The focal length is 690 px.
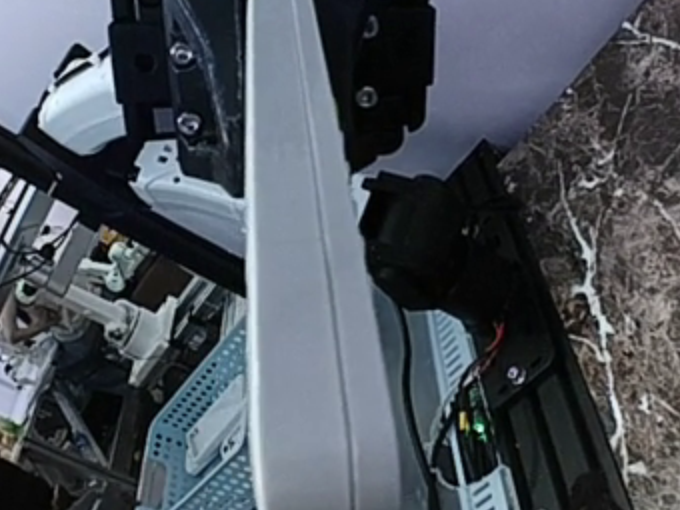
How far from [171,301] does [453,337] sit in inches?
36.85

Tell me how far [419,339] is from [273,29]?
531mm

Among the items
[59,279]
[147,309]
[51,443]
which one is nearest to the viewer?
[59,279]

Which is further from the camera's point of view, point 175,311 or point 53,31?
point 175,311

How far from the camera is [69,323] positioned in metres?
3.223

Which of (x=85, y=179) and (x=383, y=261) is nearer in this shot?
(x=383, y=261)

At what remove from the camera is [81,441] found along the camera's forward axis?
11.252 feet

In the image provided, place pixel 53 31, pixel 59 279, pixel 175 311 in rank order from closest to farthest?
1. pixel 53 31
2. pixel 59 279
3. pixel 175 311

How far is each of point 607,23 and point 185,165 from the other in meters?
0.566

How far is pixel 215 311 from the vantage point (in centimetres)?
123.2

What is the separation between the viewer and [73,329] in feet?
10.628

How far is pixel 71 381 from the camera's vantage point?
3.484m

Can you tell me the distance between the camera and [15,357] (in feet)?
11.277

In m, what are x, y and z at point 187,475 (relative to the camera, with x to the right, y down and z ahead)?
(-0.209, 0.306, 0.901)

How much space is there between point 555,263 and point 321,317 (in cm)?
48.1

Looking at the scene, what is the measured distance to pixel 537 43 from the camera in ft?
2.082

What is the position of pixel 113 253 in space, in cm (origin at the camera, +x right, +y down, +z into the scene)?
(-42.3, 0.1, 123.4)

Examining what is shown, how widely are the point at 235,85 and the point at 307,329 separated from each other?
0.094 m

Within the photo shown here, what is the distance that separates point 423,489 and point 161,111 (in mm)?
418

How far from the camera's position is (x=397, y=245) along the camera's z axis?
48.2cm

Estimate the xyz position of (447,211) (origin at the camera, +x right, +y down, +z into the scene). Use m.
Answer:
(0.078, -0.032, 0.493)

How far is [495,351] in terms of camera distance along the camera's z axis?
528 mm
